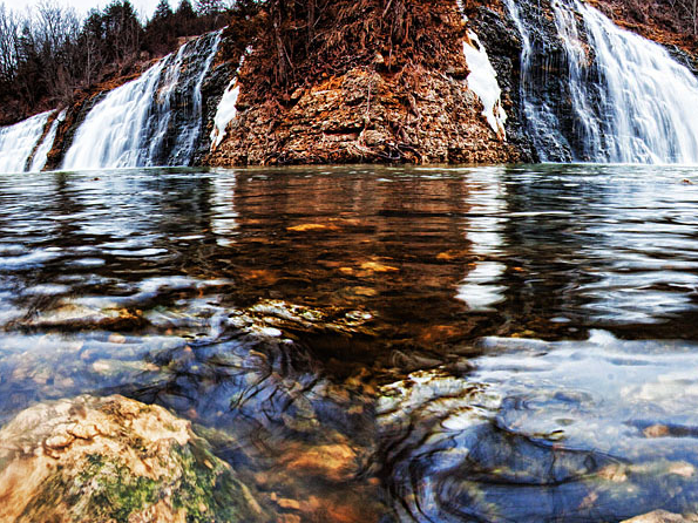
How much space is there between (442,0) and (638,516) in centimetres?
1308

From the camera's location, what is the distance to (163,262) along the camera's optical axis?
7.99 ft

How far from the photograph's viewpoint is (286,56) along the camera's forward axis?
501 inches

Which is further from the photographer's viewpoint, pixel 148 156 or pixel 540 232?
pixel 148 156

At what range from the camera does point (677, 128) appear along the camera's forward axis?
40.7 ft

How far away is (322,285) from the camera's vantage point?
2.01 metres

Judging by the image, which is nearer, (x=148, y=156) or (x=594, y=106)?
(x=594, y=106)

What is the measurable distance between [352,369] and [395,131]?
385 inches

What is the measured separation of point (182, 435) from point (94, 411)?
18 cm

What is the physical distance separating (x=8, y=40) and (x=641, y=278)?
156ft

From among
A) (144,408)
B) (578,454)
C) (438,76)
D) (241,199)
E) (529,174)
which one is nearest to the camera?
(578,454)

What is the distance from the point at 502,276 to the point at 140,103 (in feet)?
53.7

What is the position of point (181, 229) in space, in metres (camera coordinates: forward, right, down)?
(3.45, -1.06, -0.21)

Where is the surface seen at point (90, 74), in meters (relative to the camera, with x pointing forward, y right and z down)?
(31.81, -14.95, -10.92)

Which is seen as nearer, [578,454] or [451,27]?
[578,454]

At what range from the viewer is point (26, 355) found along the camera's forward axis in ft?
4.48

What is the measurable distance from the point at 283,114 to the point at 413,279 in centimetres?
1109

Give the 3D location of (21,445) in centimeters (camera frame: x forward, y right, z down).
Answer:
(97, -57, 32)

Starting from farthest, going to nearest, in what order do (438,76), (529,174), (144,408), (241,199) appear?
1. (438,76)
2. (529,174)
3. (241,199)
4. (144,408)

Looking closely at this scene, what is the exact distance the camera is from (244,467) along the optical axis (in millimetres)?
1016

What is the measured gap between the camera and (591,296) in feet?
5.77

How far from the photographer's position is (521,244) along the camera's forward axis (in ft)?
8.74

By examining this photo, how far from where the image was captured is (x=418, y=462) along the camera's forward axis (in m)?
1.00
